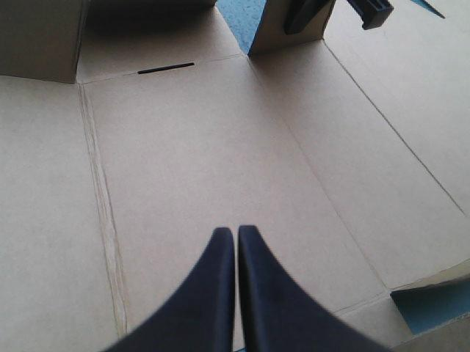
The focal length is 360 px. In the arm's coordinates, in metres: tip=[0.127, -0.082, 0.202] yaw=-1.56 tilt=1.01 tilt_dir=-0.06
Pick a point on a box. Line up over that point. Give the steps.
Box: pixel (219, 147)
Spot straight below the gripper: (215, 340)
Offset right in the picture ~ 0.004 m
Offset up in the picture ~ 0.160 m
Picture right, in the arm's axes = (cos(yaw), sin(yaw)) = (cos(-1.56), sin(-1.56)) = (0.011, -1.000)
Picture up, in the arm's axes = (-sin(yaw), cos(yaw)) = (1.000, 0.011)
Move = offset right * picture right + offset up * picture up = 0.004 * (0.011, -1.000) + 0.160 * (1.000, 0.011) = (0.160, -0.002) m
Goal = tip + move = (0.127, -0.082) + (0.160, -0.002) = (0.287, -0.084) m
Distance to move = sqrt(0.160**2 + (-0.002)**2) = 0.160 m
Already lined up (within 0.02 m)? 0.160 >= 0.02, so no
